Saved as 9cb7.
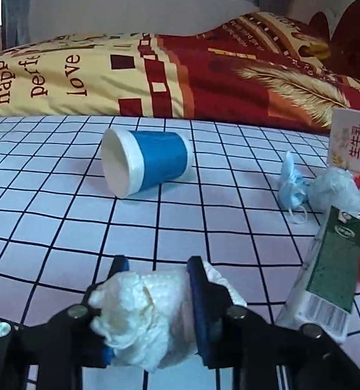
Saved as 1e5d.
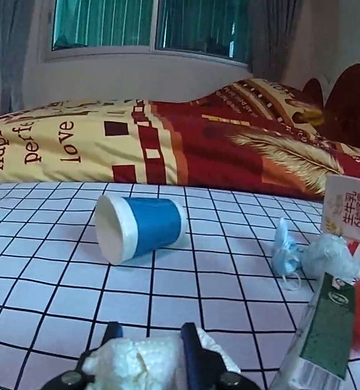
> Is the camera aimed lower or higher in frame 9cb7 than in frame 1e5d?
Lower
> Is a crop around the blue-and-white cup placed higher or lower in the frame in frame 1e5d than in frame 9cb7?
Lower
